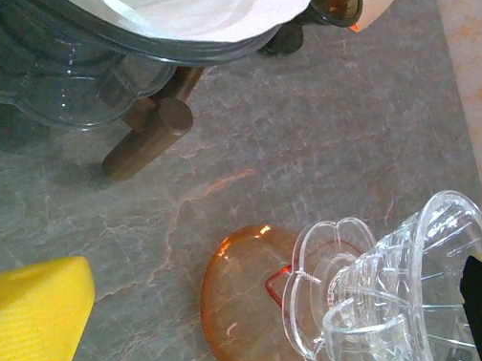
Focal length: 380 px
Moving the orange saucer near (235, 300) so it sits at the dripper near (400, 288): farther from the camera, or closer to the camera? -> closer
Which way across the photo must the orange saucer near (235, 300) be dragged so that it reaches the dripper near (400, 288)? Answer right or left. -> right
